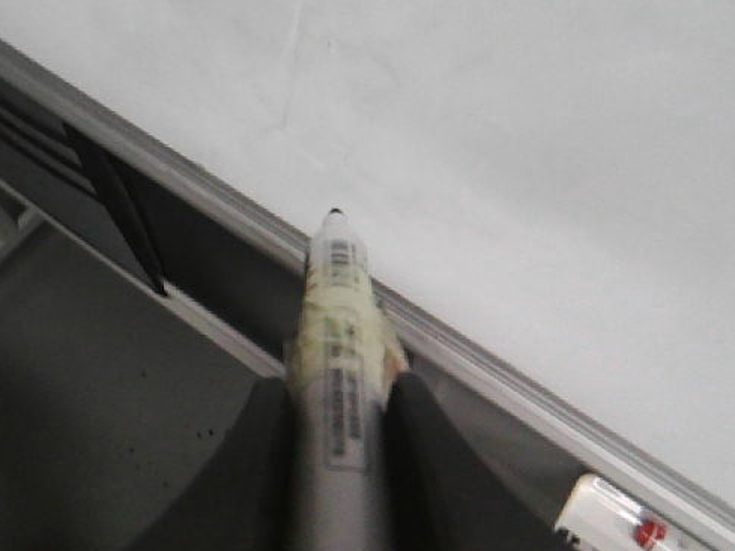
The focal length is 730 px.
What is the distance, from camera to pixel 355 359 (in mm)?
118

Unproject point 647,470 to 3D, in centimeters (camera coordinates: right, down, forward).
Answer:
(10.8, 7.5, 29.7)

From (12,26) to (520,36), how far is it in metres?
0.278

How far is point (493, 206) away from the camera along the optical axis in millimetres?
285

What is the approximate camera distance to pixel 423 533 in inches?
3.22

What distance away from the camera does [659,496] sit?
296mm

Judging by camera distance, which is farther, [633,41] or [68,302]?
[68,302]

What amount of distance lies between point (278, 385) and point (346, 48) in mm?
207

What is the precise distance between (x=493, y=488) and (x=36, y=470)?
1.264 metres

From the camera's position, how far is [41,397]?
1.236m

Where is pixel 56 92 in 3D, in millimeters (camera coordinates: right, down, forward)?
(-164, -97, 381)

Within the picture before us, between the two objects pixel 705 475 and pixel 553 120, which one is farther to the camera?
pixel 705 475

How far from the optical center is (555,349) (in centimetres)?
29.7

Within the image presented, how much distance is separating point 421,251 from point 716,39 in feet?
0.443

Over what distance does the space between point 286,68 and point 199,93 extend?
0.174 feet

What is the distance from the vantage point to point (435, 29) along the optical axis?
26.7 centimetres

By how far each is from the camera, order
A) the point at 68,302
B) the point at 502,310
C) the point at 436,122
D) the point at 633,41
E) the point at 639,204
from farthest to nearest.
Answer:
1. the point at 68,302
2. the point at 502,310
3. the point at 436,122
4. the point at 639,204
5. the point at 633,41

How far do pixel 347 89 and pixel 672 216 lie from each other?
131 mm

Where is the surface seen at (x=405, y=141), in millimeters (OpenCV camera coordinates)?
(15, -54, 293)

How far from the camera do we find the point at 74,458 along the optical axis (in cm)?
119.4

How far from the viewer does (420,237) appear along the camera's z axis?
30.8 cm

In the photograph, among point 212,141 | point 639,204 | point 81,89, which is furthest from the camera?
point 81,89

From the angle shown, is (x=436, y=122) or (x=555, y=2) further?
(x=436, y=122)
